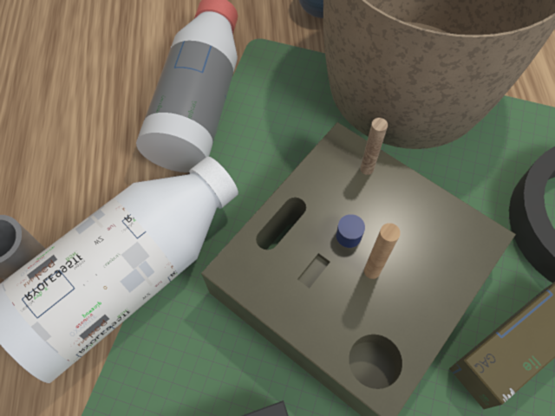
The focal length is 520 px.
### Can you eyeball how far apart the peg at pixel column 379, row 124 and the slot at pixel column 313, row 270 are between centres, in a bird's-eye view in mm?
About 72 mm.

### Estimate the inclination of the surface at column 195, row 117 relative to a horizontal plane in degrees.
About 37 degrees.

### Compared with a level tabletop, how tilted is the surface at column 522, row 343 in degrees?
About 0 degrees.

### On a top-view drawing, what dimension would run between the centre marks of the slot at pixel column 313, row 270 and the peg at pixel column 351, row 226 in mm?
About 29 mm.

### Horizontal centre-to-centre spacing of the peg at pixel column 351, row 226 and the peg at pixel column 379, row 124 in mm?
About 45 mm.

